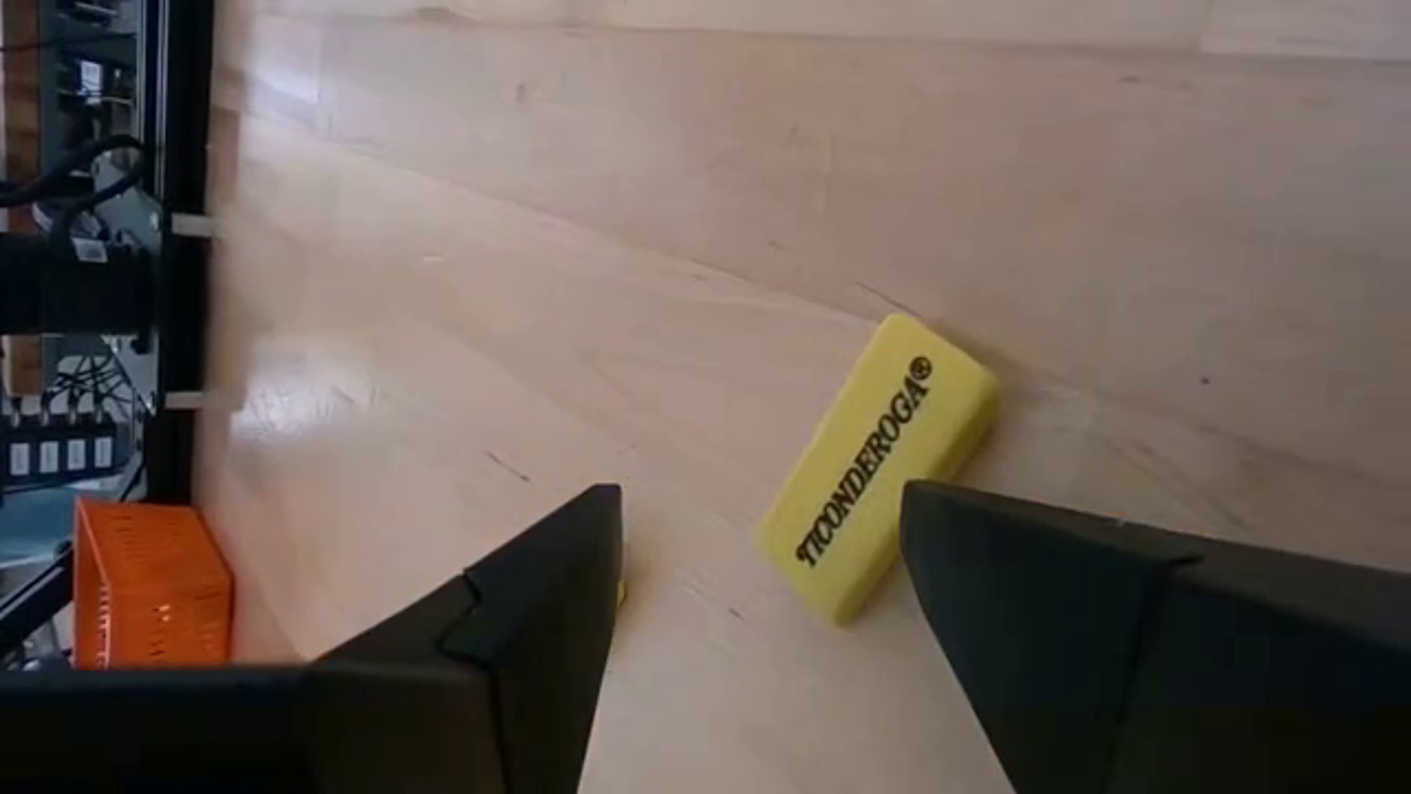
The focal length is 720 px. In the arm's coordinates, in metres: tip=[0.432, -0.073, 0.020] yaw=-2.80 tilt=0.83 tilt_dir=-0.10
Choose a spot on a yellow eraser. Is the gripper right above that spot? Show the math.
Yellow eraser: pixel (876, 466)
Going straight down, the gripper lands at: (838, 498)
Error right in the image: about 0.006 m
Error up in the image: about 0.006 m
Image right, in the arm's axes = (cos(yaw), sin(yaw)) = (cos(-2.80), sin(-2.80)) = (-0.942, -0.335)
Image up, in the arm's axes = (-sin(yaw), cos(yaw)) = (0.335, -0.942)
Move = error right * image right + error up * image up = 0.006 * (-0.942, -0.335) + 0.006 * (0.335, -0.942) = (-0.004, -0.008) m
Target = tip + move = (0.432, -0.073) + (-0.004, -0.008) = (0.428, -0.081) m
Distance to move = sqrt((-0.004)^2 + (-0.008)^2) = 0.009 m
Lined up (within 0.02 m)? 0.009 < 0.02, so yes
